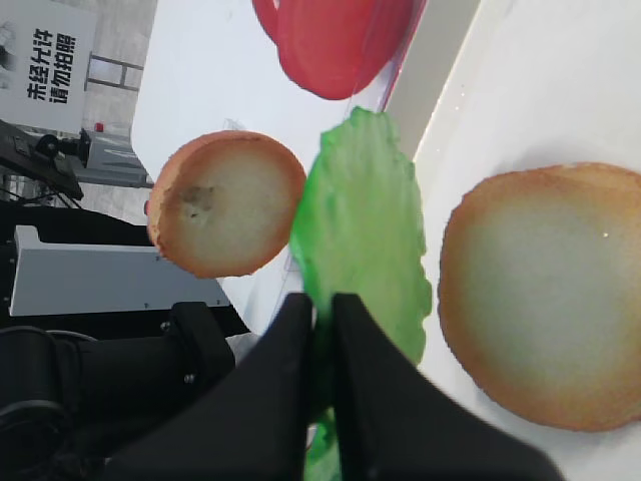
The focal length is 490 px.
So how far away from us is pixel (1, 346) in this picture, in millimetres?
374 mm

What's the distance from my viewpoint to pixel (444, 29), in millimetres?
230 mm

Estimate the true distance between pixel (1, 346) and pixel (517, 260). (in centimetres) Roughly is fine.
38 cm

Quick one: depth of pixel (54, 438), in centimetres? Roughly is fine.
35 cm

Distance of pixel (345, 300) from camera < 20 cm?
Yes

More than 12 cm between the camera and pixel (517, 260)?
Yes

